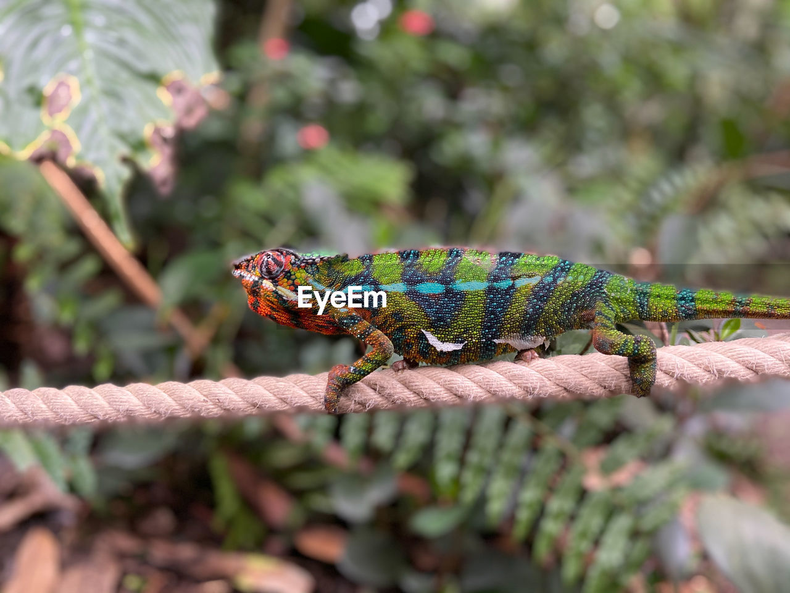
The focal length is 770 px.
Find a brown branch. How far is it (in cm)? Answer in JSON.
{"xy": [123, 259], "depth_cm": 61.0}
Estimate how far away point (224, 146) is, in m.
0.796
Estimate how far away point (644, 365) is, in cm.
32.3
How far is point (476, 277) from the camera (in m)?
0.340
